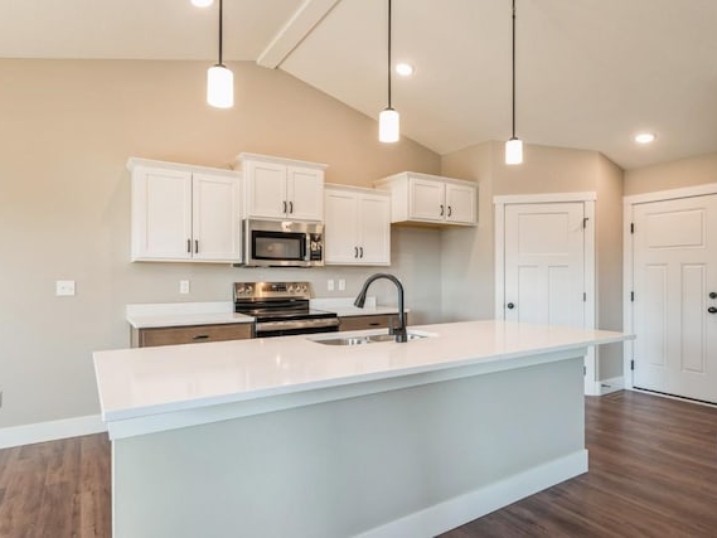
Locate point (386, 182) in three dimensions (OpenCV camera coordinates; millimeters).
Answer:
(297, -923, 4851)

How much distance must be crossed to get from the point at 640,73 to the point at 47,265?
181 inches

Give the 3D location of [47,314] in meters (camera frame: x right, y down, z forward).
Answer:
(-2.34, 0.34, 3.49)

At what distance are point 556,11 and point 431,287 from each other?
3.07 metres

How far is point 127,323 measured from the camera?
12.3ft

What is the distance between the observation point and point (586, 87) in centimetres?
359

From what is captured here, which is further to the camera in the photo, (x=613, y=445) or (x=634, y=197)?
(x=634, y=197)

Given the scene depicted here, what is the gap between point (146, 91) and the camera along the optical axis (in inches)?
151

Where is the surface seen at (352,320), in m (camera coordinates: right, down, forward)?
(-0.06, 0.47, 4.17)

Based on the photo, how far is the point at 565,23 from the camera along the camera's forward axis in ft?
9.76

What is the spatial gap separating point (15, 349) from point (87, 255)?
0.83 meters

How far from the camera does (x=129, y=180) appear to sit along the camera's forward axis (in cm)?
376

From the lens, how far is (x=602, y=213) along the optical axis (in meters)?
4.59

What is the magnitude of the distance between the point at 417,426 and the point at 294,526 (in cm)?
68

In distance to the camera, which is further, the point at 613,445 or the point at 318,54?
the point at 318,54

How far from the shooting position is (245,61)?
4.27 m

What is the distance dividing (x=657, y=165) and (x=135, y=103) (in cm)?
494

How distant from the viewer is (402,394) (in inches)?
81.6

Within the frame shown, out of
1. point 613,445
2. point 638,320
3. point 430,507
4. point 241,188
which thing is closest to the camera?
point 430,507

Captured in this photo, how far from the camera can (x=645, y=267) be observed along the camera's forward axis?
183 inches

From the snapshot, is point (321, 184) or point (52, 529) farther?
point (321, 184)

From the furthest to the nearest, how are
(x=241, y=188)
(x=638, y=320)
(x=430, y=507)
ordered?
(x=638, y=320) > (x=241, y=188) > (x=430, y=507)

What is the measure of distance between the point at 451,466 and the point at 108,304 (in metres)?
2.93
